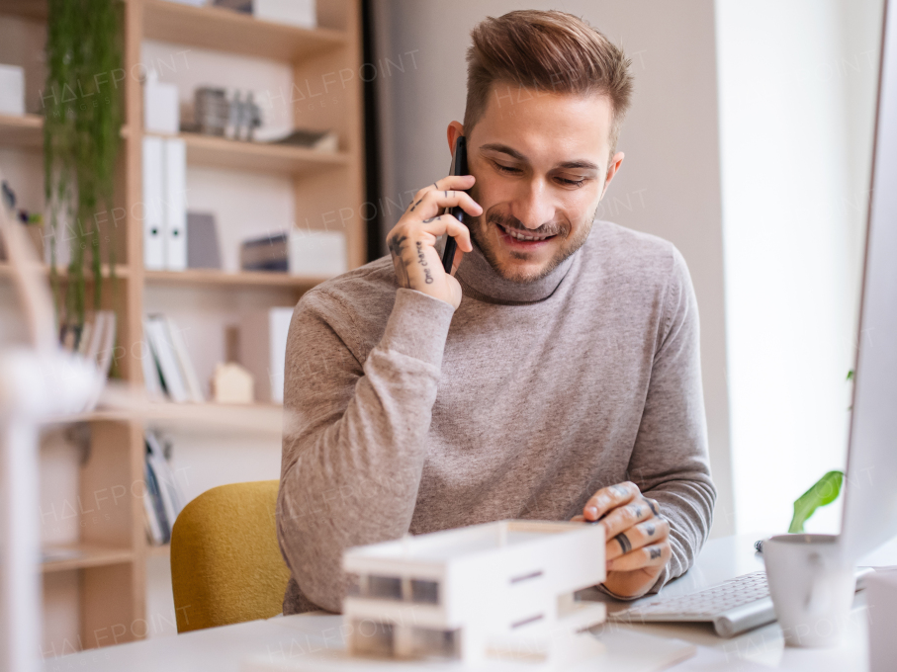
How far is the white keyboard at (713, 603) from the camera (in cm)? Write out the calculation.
Opposite edges: (608, 618), (766, 576)
Actual span ≈ 15.9 cm
Span in pixels = √((766 - 608)² + (618 - 576)²) = 163 px
Focal length ≈ 870 px
Distance = focal length · actual span / span in pixels = 870 · 15.9 / 163 = 84.9 cm
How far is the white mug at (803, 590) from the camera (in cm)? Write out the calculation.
Opposite edges: (808, 533), (808, 647)
Actual span ≈ 9.9 cm
Span in pixels = 647 - 533 = 114 px
Distance = focal length · actual span / span in pixels = 870 · 9.9 / 114 = 75.6 cm
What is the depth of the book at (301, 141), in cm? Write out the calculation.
Opposite edges: (272, 143), (337, 148)
Actual span ≈ 20.5 cm
Span in pixels = √((337 - 272)² + (148 - 143)²) = 65 px
Distance = focal length · actual span / span in pixels = 870 · 20.5 / 65 = 274.4 cm
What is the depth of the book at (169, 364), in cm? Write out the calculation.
Opposite edges: (150, 316), (179, 402)
Actual span ≈ 25.4 cm
Span in pixels = √((179 - 150)² + (402 - 316)²) = 91 px
Distance = focal length · actual span / span in pixels = 870 · 25.4 / 91 = 242.8 cm
